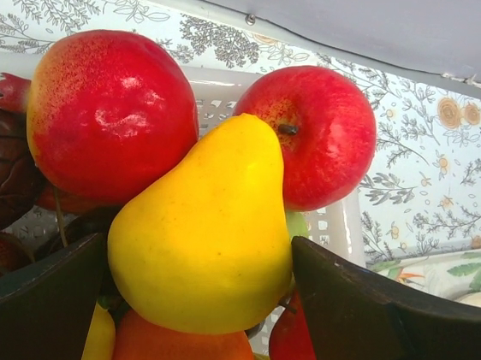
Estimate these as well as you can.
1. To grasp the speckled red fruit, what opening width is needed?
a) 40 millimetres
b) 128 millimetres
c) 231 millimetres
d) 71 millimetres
d
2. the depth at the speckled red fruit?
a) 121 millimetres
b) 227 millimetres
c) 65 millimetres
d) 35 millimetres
a
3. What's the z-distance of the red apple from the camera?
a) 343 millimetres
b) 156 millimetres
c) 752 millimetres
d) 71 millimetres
b
